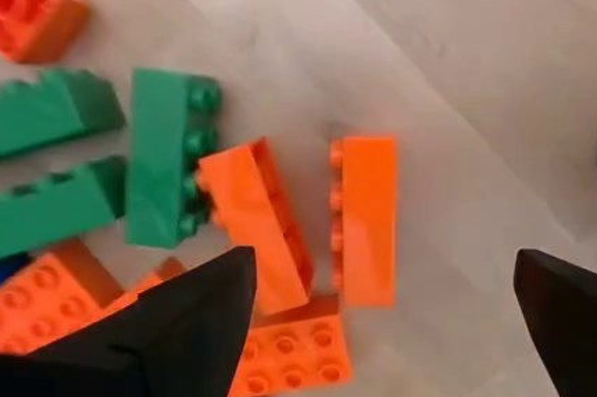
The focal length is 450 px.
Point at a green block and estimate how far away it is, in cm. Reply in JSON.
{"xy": [59, 108], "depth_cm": 14.8}
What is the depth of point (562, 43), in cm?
17.4
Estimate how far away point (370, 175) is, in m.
0.158
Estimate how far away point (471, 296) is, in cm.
19.7
